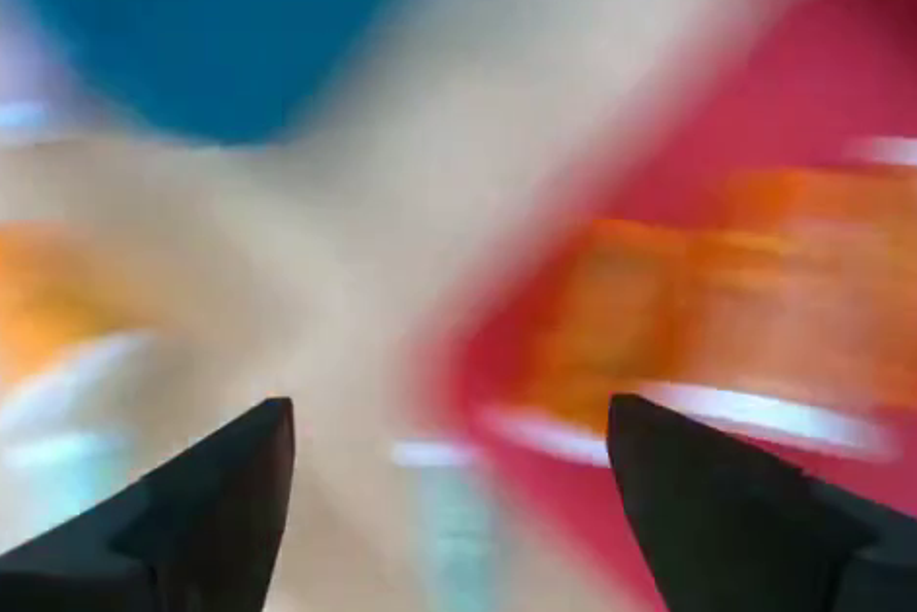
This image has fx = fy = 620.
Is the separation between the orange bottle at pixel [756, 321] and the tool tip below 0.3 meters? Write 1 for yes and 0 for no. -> 1
